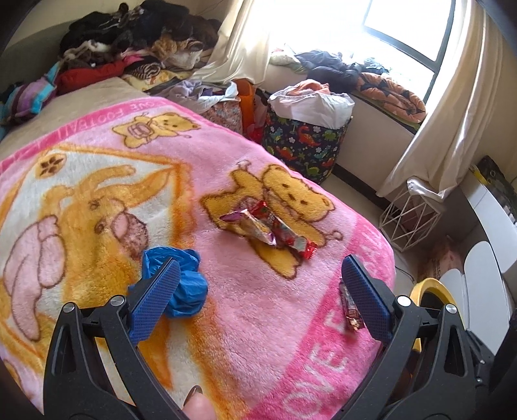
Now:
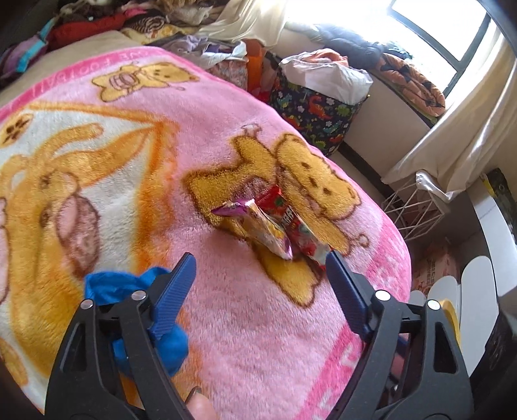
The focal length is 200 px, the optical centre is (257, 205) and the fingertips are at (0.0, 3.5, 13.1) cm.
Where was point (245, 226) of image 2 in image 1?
[242, 226]
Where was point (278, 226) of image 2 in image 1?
[264, 225]
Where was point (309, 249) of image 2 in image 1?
[289, 241]
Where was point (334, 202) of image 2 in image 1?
[310, 209]
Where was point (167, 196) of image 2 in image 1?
[190, 210]
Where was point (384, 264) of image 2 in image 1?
[359, 252]
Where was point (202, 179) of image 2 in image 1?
[212, 199]
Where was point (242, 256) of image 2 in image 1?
[242, 245]
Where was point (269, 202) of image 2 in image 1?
[258, 211]
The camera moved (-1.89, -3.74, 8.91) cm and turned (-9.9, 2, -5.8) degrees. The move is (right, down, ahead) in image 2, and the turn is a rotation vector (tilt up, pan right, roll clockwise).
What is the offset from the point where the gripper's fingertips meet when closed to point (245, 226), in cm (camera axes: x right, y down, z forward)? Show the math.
Same point in image 1: (242, 226)
Lens distortion: small
With the camera's turn undone = (242, 226) rotated by (9.9, -2, 5.8) degrees = (235, 189)
Parallax in y = 189 - 226 = -37 px
Pixels from centre = 189 - 205 = -16 px
Depth = (focal length × move down - pixels from centre × move ahead) / parallax = (200 × (-3.74) - (-16) × 8.91) / (-37) = (-748 - (-142.56)) / (-37) = -605.44 / (-37) = 16.4 cm
Right of the camera = (x - centre x) × depth / focal length = (245 - 257) × 16.4 / 200 = -1.0 cm
Down from the camera = (y - centre y) × depth / focal length = (226 - 205) × 16.4 / 200 = 1.7 cm
From the fingertips = (right, down, depth) - fingertips = (-1.0, 1.7, 16.4) - (0.0, 3.5, 13.1) = (-1.0, -1.8, 3.3) cm
Would closing now pinch that exact spot? no
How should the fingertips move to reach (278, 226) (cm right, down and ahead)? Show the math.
Same point in image 1: (264, 225)
Lens distortion: small
With the camera's turn undone = (264, 225) rotated by (9.9, -2, 5.8) degrees = (257, 191)
Parallax in y = 191 - 226 = -35 px
Pixels from centre = 191 - 205 = -14 px
Depth = (focal length × move down - pixels from centre × move ahead) / parallax = (200 × (-3.74) - (-14) × 8.91) / (-35) = (-748 - (-124.74)) / (-35) = -623.26 / (-35) = 17.8 cm
Right of the camera = (x - centre x) × depth / focal length = (278 - 257) × 17.8 / 200 = 1.9 cm
Down from the camera = (y - centre y) × depth / focal length = (226 - 205) × 17.8 / 200 = 1.9 cm
From the fingertips = (right, down, depth) - fingertips = (1.9, 1.9, 17.8) - (0.0, 3.5, 13.1) = (1.9, -1.6, 4.7) cm
Would closing now pinch that exact spot? no
